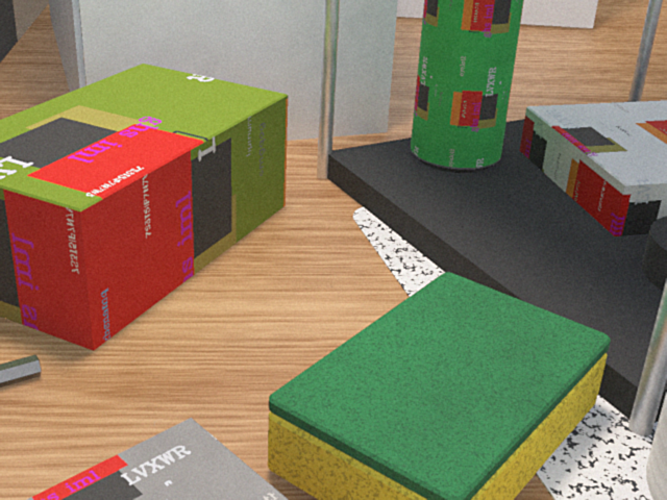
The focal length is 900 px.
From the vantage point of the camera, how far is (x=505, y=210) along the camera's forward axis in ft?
1.544

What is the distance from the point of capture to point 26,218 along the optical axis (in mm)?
356

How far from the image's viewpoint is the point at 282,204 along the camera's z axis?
0.496 m

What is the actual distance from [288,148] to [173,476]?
0.333 meters

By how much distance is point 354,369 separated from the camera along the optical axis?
314mm

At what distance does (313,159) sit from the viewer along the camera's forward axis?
1.839 ft

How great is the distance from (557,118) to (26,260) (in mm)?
303

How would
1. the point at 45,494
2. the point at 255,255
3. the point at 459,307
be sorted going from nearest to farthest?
the point at 45,494 < the point at 459,307 < the point at 255,255

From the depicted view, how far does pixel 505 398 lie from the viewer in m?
0.304

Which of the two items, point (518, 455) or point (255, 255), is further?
point (255, 255)

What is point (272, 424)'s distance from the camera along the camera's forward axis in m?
0.301

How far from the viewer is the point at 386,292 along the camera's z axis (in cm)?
42.5

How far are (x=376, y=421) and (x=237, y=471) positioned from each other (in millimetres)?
48

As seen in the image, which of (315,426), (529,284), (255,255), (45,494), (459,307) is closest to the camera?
(45,494)

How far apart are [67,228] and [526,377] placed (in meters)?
0.181

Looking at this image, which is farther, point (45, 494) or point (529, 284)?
point (529, 284)

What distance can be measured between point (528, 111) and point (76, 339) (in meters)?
0.294

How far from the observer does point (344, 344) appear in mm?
327

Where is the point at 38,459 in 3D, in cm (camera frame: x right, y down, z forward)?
(-10.3, 7.3, 31.4)

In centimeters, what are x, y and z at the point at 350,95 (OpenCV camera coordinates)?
(1.1, -10.1, 58.6)

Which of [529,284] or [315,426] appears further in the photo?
[529,284]

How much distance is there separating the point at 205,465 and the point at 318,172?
0.283m

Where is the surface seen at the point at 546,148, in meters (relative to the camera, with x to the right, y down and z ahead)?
(0.121, -0.057, 0.510)
